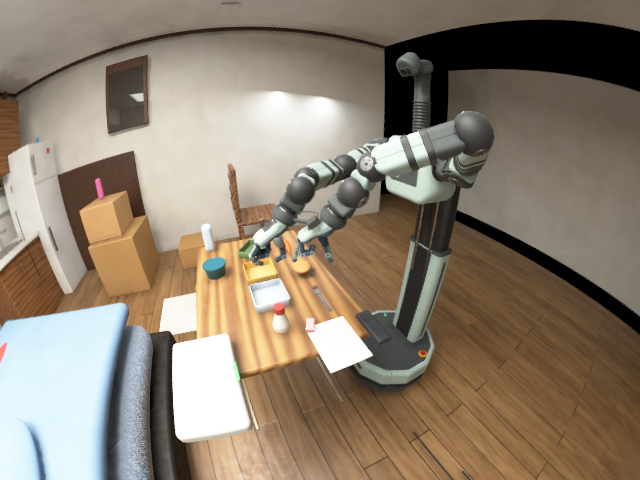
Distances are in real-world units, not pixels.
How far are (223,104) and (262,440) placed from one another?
3.069 meters

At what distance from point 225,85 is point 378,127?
2.218 m

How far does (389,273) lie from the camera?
7.592ft

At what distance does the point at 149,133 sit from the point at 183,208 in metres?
1.027

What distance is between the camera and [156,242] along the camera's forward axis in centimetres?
262.2

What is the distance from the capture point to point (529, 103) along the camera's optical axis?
7.201 ft

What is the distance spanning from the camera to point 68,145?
158.6cm

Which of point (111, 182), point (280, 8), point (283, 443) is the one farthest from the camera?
point (111, 182)

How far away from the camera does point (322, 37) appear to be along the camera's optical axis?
2.366 metres

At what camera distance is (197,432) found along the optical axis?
1.130 feet

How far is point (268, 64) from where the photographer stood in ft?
7.577

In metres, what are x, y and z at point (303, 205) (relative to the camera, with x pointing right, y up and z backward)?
(-0.040, 0.083, -0.576)

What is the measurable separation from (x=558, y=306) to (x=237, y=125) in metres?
4.133

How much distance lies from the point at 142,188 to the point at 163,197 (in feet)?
0.992

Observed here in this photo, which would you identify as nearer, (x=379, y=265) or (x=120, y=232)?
(x=120, y=232)

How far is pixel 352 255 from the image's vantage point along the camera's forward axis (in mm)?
2642

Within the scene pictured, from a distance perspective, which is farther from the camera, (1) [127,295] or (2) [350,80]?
(2) [350,80]

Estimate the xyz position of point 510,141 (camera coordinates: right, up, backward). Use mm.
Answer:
(2997, 1550, -2735)

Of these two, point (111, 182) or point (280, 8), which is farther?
point (111, 182)

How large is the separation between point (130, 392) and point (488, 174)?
4867 millimetres

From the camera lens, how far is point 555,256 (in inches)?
93.09

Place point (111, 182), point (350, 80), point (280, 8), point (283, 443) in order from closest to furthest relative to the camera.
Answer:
point (283, 443) → point (280, 8) → point (111, 182) → point (350, 80)

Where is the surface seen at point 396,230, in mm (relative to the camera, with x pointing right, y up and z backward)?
(1065, 132, -3240)
